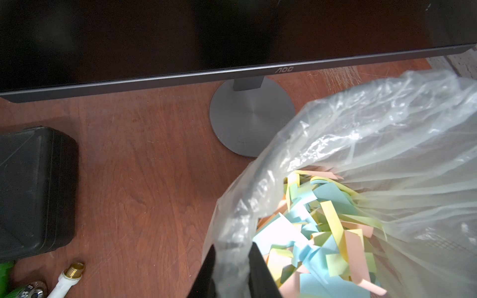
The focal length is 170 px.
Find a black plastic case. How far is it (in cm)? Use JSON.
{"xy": [38, 152], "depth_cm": 25.6}
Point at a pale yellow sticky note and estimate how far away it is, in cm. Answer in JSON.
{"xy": [337, 229], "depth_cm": 16.9}
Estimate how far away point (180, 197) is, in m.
0.317
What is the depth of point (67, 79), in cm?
16.2
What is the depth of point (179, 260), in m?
0.288
